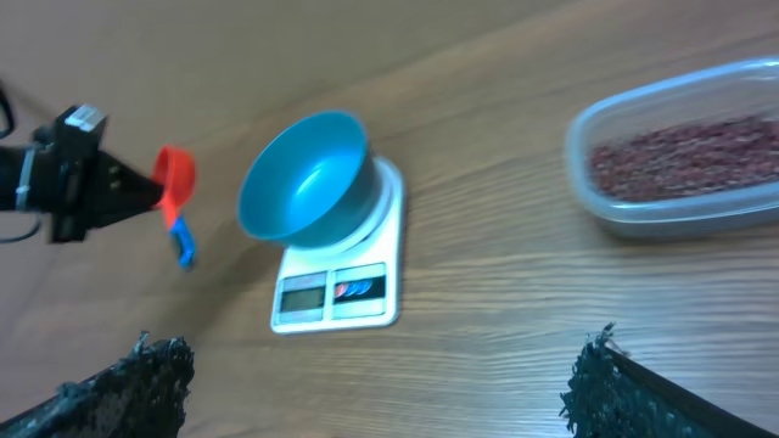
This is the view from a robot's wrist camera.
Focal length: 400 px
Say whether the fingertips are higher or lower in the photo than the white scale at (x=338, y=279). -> Lower.
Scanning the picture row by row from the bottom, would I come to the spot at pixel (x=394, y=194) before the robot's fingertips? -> No.
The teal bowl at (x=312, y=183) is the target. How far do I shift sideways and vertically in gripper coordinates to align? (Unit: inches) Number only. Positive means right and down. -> -3.8, 3.8
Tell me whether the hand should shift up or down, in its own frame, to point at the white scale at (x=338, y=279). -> down
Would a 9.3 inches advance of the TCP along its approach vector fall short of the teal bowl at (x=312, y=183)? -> Yes.
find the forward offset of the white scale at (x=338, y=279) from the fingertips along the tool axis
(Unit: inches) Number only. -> 11.3
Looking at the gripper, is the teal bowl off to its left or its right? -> left
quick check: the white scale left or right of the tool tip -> left
